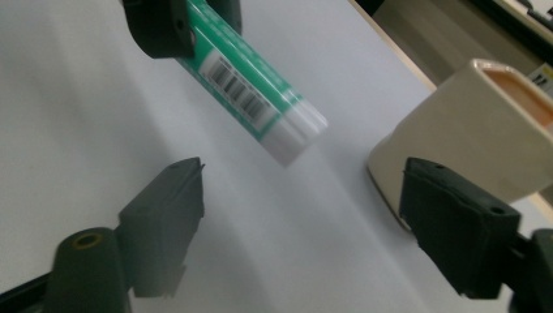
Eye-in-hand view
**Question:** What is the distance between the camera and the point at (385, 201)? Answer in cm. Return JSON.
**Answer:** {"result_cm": 22.4}

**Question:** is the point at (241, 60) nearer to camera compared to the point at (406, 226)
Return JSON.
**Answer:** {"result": true}

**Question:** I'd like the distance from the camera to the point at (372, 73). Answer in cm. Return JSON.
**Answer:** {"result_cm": 35.3}

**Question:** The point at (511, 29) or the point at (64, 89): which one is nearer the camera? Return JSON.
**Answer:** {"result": "point at (64, 89)"}

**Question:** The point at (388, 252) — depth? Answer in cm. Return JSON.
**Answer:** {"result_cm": 19.5}

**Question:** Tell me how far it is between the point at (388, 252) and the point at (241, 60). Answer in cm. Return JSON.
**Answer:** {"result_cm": 16.3}

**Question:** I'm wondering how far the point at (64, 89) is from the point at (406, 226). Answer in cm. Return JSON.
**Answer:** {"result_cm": 24.9}

